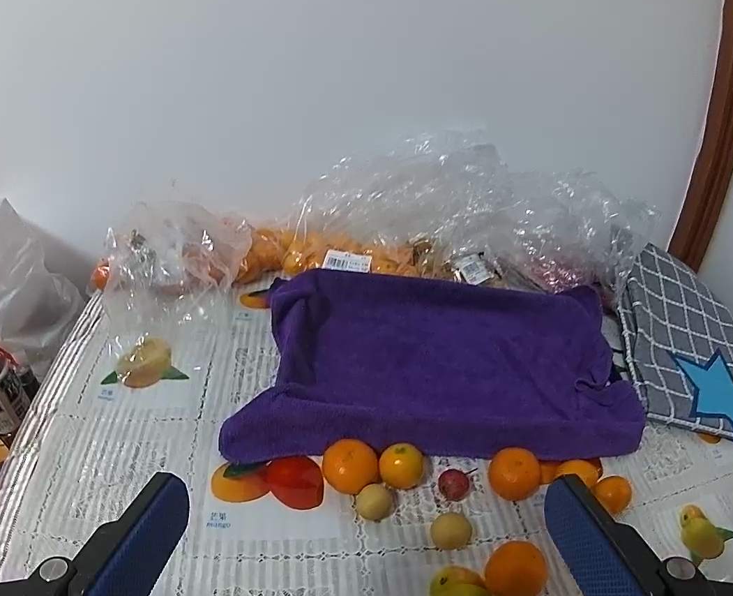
the spot at (360, 299) distance from lens (cm) = 48.0
est. distance the spot at (401, 118) to the spot at (310, 87) (cm) = 12.8
line length the spot at (637, 405) to the spot at (270, 418) (cm) = 33.2
